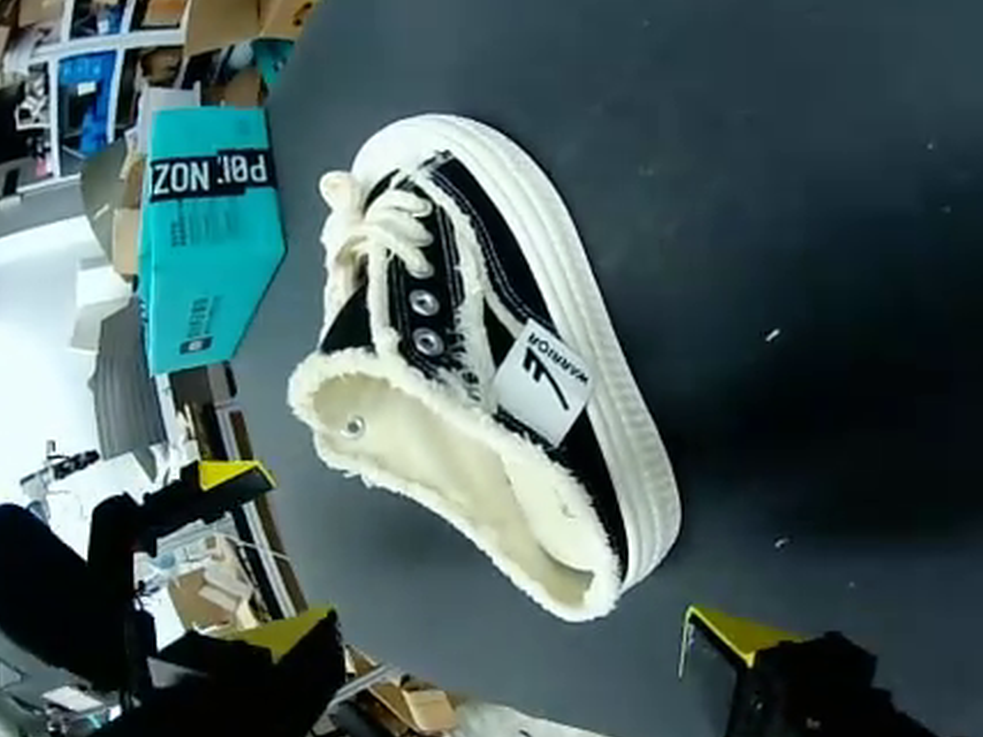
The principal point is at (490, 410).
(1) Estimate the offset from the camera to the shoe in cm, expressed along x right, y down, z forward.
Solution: (-1.0, -1.2, 15.9)
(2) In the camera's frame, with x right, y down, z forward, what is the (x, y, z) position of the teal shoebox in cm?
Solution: (-29.2, -19.3, 38.2)
